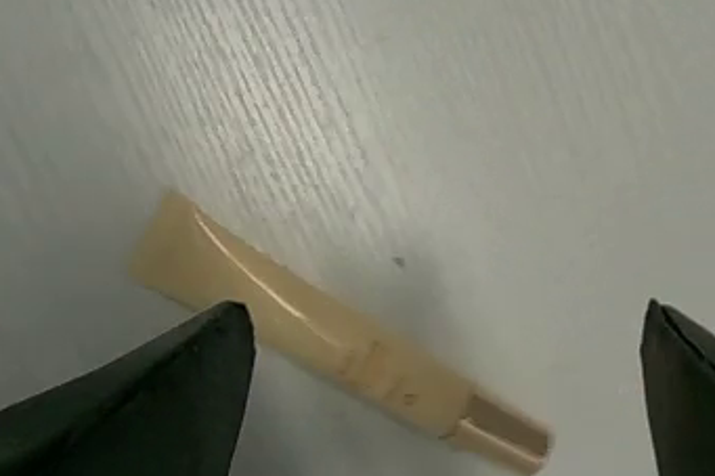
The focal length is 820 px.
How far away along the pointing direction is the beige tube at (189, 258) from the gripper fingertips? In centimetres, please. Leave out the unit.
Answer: 4.9
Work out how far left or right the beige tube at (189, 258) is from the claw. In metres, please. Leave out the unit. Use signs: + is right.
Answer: -0.071
